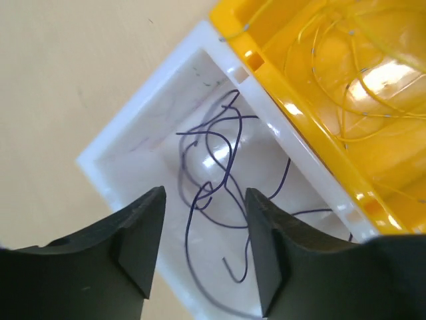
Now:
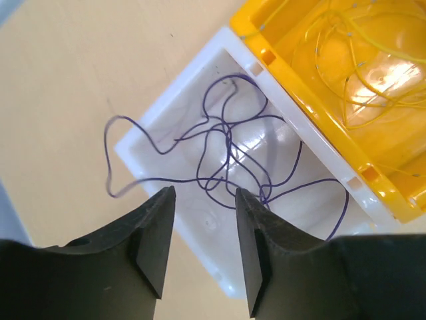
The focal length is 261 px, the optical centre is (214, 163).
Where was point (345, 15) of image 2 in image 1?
[347, 10]
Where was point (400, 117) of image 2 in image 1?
[406, 130]
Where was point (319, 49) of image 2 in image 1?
[317, 49]
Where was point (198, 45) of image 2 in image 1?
[180, 41]
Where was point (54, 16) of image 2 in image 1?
out of view
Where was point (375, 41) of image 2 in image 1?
[380, 42]
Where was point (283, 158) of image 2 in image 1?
[273, 171]
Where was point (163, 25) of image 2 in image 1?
[141, 17]
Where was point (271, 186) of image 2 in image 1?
hidden
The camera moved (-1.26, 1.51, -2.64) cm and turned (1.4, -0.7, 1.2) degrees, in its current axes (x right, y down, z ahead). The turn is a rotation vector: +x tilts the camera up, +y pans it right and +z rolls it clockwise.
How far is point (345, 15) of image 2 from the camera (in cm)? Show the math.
In image 1: (347, 10)
Lens distortion: small
With the camera's turn undone = (347, 10) rotated by (-1.4, 0.7, -1.2) degrees = (346, 15)
Disparity in x = 346 − 345 = 1 px, too small to triangulate
Depth by eye ≈ 20.1 cm
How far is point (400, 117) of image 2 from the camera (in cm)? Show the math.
In image 1: (406, 130)
Lens distortion: small
With the camera's turn undone = (406, 130) rotated by (-1.4, 0.7, -1.2) degrees = (410, 132)
Disparity in y = 132 − 117 = 15 px
Pixels from centre = 132 − 163 = -31 px
Depth = (focal length × move down − pixels from centre × move ahead) ÷ disparity = (261 × 1.51 − (-31) × (-2.64)) ÷ 15 = (394.11 − 81.84) ÷ 15 = 312.27 ÷ 15 = 20.8 cm
